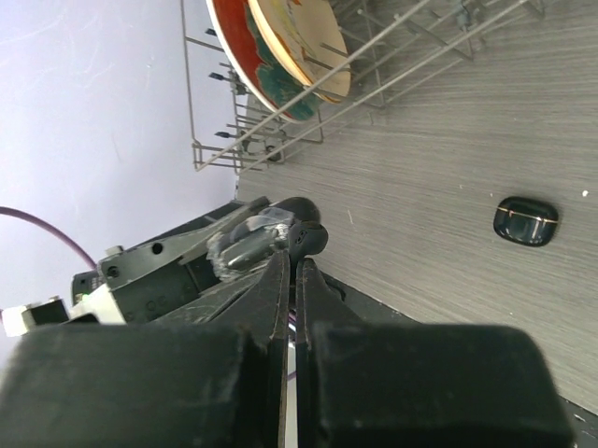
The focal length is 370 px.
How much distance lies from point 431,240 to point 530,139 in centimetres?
14.9

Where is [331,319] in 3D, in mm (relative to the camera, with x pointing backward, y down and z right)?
(-84, 22, 7)

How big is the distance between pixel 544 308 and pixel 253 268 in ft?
1.006

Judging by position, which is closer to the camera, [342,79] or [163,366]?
[163,366]

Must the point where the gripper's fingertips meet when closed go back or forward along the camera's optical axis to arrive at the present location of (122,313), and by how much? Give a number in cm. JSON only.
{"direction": "forward", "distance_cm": 8.9}

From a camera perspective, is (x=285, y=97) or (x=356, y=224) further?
(x=356, y=224)

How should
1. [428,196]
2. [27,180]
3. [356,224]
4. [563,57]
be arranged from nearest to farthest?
[563,57] < [428,196] < [356,224] < [27,180]

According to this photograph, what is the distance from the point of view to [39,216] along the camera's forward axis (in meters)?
0.617

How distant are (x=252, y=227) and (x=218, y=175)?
2.141 ft

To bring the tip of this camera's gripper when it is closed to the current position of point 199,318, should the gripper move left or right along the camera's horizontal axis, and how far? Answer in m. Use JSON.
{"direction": "left", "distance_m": 0.060}

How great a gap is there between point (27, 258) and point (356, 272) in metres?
0.559

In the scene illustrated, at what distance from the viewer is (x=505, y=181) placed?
1.215 feet

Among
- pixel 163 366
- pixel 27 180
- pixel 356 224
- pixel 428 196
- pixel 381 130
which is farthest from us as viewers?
pixel 27 180

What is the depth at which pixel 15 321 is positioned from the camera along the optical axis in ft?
0.757

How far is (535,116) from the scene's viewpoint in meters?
0.349

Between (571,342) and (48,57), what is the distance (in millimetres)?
777

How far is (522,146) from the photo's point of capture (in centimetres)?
35.8

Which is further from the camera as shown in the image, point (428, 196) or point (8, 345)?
point (8, 345)

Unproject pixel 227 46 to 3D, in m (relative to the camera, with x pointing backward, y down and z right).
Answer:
(-0.348, -0.170, -0.070)

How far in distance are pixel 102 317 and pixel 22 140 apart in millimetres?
491

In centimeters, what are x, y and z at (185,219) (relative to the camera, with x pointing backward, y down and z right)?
(-79.1, -0.8, -24.9)

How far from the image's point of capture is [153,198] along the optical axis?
734mm

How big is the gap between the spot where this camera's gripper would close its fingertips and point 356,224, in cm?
38.4

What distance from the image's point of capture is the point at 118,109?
0.647 m

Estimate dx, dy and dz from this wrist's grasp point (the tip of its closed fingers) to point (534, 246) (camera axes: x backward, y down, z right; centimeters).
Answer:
(-19.1, 0.4, 22.3)

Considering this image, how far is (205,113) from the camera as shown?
29.45 inches

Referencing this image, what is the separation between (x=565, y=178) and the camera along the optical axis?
332 millimetres
